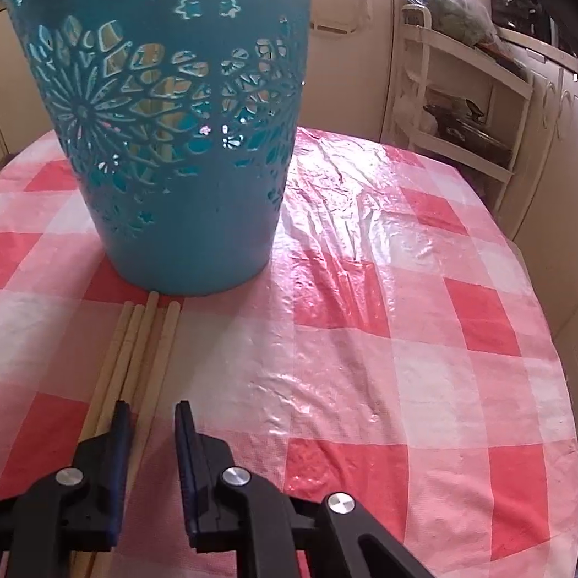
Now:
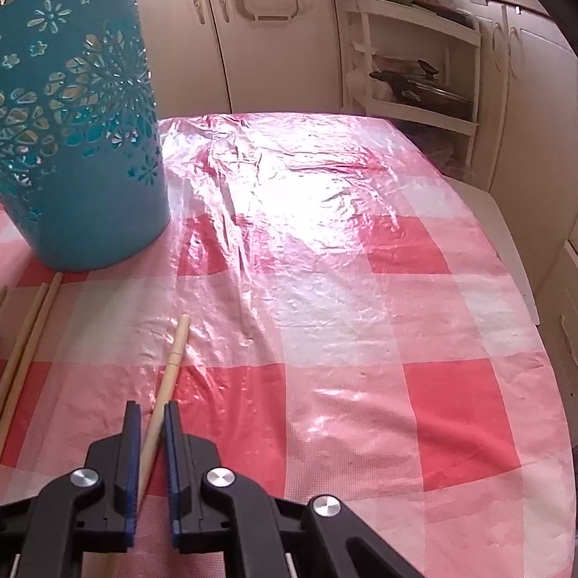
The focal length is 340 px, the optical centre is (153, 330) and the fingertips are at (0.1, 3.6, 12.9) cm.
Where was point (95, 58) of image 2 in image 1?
[282, 47]
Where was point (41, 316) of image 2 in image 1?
[135, 350]
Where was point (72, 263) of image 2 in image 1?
[166, 285]
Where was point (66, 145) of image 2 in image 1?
[221, 145]
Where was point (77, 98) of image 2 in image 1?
[251, 90]
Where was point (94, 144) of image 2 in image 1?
[251, 154]
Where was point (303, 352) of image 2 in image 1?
[419, 432]
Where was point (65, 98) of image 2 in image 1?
[240, 85]
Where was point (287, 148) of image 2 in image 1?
[376, 185]
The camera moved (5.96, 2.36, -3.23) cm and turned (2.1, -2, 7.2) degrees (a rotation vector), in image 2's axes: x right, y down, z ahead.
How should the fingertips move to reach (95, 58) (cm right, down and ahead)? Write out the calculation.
Match in image 1: (282, 47)
Lens distortion: too large to triangulate
Estimated depth ≈ 11.3 cm
Right of the camera ≈ -2.6 cm
Down from the camera ≈ -12.1 cm
From the fingertips = (right, down, depth) - fingertips = (-2.6, -12.1, 11.3) - (0.1, 3.6, 12.9) = (-2.7, -15.7, -1.6) cm
Is that point where the fingertips would close? no
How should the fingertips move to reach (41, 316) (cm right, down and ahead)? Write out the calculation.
Match in image 1: (135, 350)
Lens distortion: small
Corrected for the turn = (135, 350) rotated by (-2.1, 2, -7.2) degrees = (150, 364)
Shift in x = 150 - 41 = 109 px
Pixels from centre = 150 - 153 = -3 px
Depth = (focal length · move right - pixels from centre · move ahead) / shift = (340 · 5.96 - (-3) · (-3.23)) / 109 = (2026.4 - 9.69) / 109 = 2016.71 / 109 = 18.5 cm
Right of the camera ≈ -6.3 cm
Down from the camera ≈ -0.8 cm
From the fingertips = (right, down, depth) - fingertips = (-6.3, -0.8, 18.5) - (0.1, 3.6, 12.9) = (-6.4, -4.4, 5.6) cm
Is that point where the fingertips would close? no
